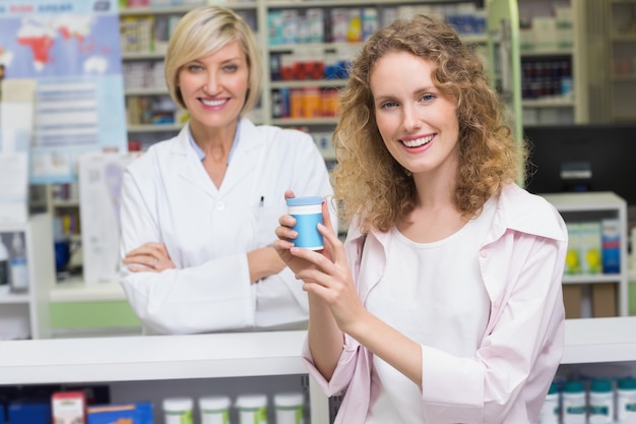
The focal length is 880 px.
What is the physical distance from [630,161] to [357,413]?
9.91 feet

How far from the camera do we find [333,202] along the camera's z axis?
2.03 meters

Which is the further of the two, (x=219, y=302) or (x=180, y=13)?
(x=180, y=13)

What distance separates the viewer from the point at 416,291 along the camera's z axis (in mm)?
1641

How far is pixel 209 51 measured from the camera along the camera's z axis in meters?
2.40

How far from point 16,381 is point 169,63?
0.99 meters

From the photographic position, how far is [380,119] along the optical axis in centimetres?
163

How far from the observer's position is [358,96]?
5.77 feet

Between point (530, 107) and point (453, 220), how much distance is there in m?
5.95

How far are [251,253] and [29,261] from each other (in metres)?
1.92

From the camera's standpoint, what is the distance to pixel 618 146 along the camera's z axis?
4273 millimetres

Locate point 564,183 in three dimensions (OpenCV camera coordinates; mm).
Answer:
(1213, -140, 4328)

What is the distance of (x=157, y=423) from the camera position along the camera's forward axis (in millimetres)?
2113

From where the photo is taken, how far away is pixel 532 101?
7.20 m

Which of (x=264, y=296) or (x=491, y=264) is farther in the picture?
(x=264, y=296)

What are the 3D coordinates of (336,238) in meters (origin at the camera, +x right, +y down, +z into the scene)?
(0.03, 0.04, 1.50)

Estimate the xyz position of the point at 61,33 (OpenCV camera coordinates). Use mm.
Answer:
(-1293, -901, 4430)

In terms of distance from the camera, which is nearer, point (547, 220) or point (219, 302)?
point (547, 220)

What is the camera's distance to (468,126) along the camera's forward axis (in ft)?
5.49

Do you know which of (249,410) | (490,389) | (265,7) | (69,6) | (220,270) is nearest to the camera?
(490,389)

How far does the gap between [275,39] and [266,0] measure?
292 mm

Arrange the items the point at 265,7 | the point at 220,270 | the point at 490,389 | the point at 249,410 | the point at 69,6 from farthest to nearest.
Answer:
the point at 265,7, the point at 69,6, the point at 220,270, the point at 249,410, the point at 490,389

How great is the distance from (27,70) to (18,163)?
604mm
